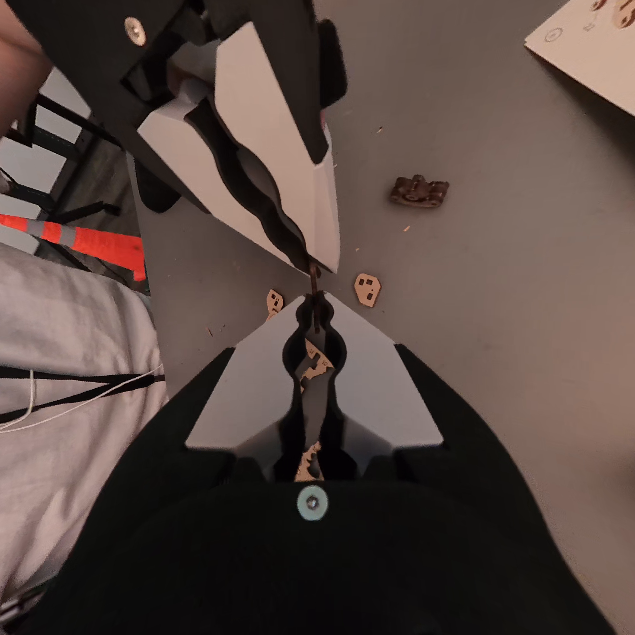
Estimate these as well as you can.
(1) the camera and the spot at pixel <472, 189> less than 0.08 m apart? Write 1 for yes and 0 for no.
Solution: 0
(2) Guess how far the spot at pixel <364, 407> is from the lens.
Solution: approximately 0.073 m
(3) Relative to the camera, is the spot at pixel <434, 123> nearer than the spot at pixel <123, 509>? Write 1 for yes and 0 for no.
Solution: 0
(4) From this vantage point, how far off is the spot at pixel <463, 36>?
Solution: approximately 0.159 m
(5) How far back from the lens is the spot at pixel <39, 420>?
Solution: approximately 0.250 m
